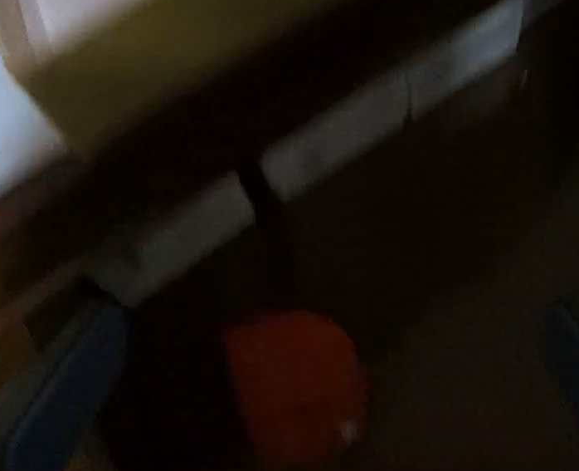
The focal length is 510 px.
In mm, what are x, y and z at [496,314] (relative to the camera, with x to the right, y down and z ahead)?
(98, 40, 229)

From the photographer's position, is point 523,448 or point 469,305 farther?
point 469,305

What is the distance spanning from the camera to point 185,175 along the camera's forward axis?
4.77 inches

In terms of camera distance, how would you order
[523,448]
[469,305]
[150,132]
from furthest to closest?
[469,305], [523,448], [150,132]

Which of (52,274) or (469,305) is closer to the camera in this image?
(52,274)

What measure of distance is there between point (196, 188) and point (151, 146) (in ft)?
0.066

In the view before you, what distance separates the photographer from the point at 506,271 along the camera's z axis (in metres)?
0.238

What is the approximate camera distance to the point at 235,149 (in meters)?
0.124

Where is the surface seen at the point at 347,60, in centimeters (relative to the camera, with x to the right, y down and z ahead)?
(1.4, -4.4, 12.1)

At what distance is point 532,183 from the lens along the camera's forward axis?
0.257 m

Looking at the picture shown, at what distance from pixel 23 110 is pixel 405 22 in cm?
10.6

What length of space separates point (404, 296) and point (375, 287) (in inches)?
0.59

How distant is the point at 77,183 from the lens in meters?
0.107

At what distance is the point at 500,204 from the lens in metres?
0.256

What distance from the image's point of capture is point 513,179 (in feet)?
0.858

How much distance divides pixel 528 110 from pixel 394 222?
0.372 ft

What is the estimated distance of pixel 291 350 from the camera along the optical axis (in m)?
0.215

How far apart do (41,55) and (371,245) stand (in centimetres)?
20.4

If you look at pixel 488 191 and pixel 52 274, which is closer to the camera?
pixel 52 274

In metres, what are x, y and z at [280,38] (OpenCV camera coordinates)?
(-0.002, -0.042, 0.105)

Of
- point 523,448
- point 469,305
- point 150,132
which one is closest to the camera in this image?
point 150,132

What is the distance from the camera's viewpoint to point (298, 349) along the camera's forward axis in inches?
8.47

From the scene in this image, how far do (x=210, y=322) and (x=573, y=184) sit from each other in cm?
20.8
